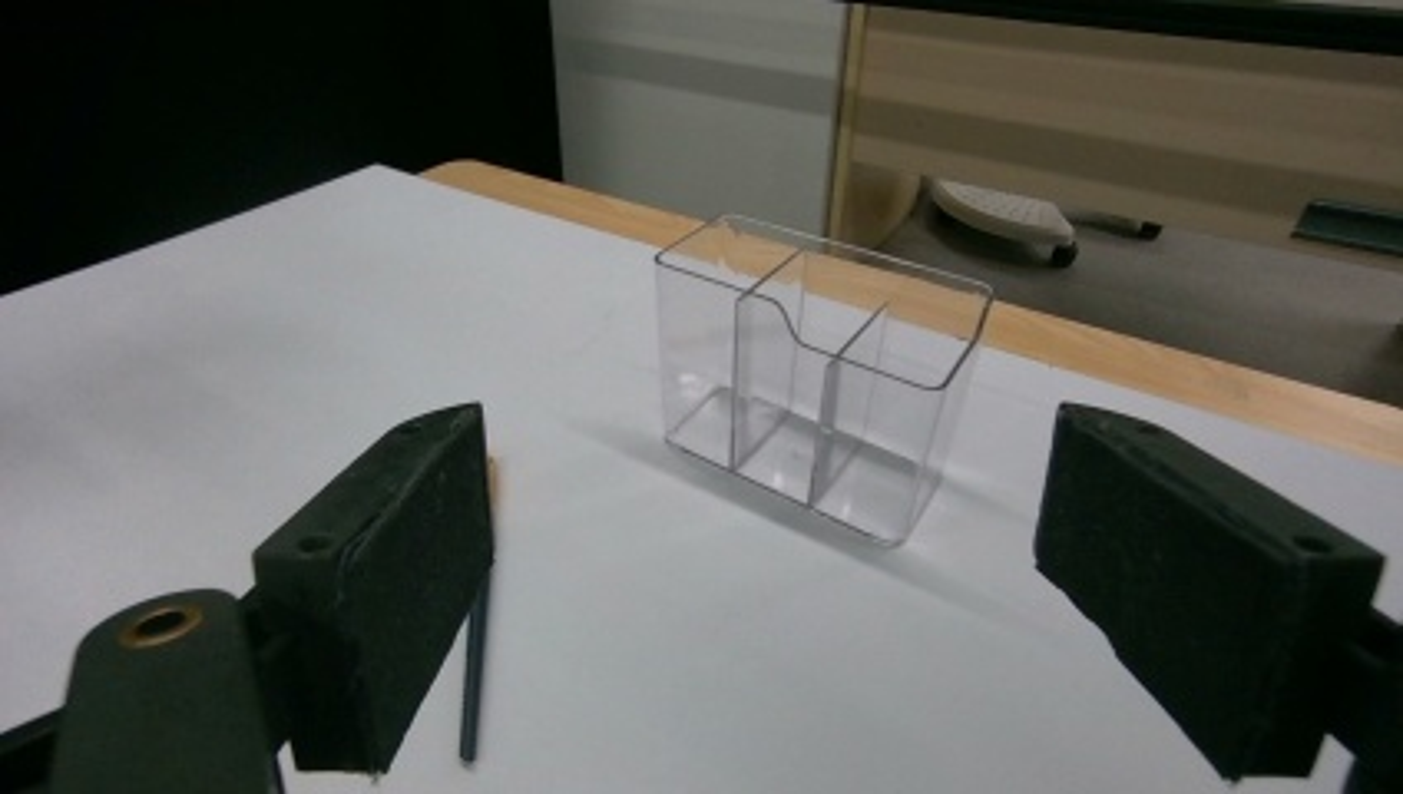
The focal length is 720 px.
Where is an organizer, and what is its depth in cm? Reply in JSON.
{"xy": [825, 372], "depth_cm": 27.6}
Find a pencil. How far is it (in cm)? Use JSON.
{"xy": [471, 663], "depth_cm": 25.9}
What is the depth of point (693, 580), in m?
0.29
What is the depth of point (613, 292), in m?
0.48
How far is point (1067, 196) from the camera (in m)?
1.33
